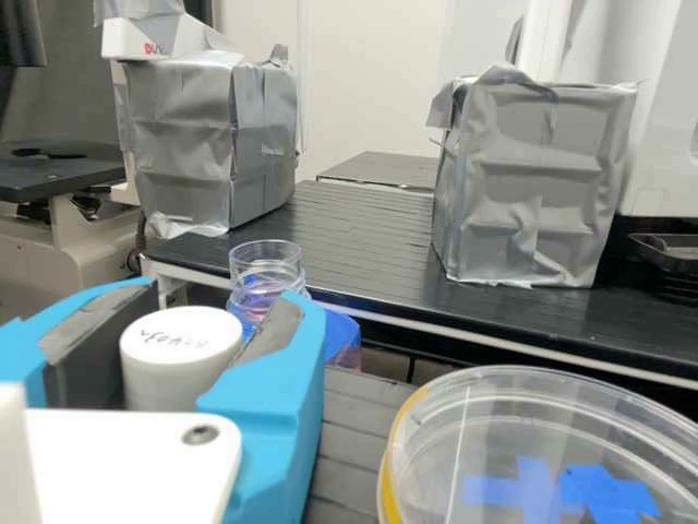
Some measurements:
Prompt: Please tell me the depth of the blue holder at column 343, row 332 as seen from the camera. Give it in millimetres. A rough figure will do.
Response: 245

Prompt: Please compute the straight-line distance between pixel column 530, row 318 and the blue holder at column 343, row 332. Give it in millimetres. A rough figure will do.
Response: 97

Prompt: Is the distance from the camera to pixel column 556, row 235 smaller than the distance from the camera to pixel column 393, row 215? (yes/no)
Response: Yes.

